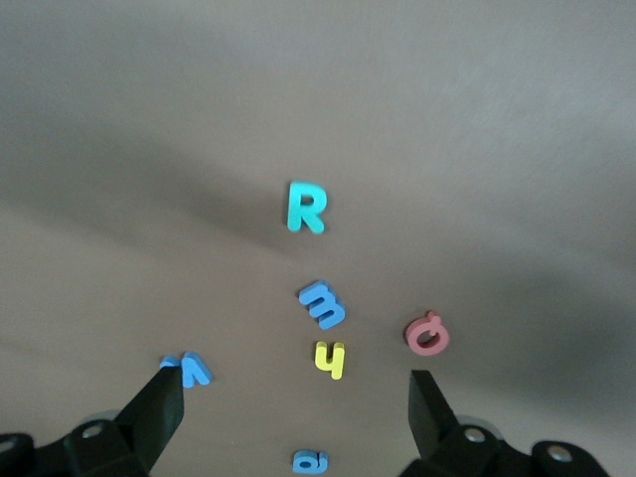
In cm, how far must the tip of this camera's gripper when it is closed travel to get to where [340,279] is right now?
13.7

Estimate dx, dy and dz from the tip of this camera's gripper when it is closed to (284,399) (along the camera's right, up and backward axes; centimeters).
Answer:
(-2.2, -7.9, -18.0)

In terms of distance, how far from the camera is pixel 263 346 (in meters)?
0.320

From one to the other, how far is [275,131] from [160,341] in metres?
0.198

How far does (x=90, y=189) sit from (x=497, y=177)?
0.281 meters

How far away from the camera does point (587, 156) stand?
0.255 metres

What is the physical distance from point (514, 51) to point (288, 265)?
203 mm

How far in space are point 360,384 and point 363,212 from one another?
0.159 metres

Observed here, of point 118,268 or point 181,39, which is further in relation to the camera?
point 118,268

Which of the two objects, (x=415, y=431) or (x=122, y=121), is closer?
(x=415, y=431)

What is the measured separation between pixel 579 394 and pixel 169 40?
0.426 m

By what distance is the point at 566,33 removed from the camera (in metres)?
0.227

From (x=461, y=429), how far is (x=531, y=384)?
28.0 cm

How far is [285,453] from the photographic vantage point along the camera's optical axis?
37.2cm

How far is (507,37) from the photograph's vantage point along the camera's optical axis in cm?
22.7

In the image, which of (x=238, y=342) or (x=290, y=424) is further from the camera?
(x=290, y=424)

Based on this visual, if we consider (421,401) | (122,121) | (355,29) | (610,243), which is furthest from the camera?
(610,243)

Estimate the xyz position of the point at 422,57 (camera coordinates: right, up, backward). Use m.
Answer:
(0.062, 0.113, -0.232)

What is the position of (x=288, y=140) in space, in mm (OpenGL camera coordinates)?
(-21, 67, -252)

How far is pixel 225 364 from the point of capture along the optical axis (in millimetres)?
328

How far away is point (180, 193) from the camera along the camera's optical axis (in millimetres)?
267

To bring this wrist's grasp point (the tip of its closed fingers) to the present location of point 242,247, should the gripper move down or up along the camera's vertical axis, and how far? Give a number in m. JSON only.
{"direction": "up", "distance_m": 0.058}

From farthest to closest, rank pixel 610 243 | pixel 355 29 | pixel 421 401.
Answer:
pixel 610 243
pixel 355 29
pixel 421 401

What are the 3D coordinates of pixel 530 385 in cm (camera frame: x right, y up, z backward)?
(18.4, -12.5, -33.7)

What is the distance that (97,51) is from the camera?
231 millimetres

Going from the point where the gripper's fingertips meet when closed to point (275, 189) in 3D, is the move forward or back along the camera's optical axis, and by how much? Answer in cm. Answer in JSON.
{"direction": "forward", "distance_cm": 10.2}

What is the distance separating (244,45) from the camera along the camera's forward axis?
229 millimetres
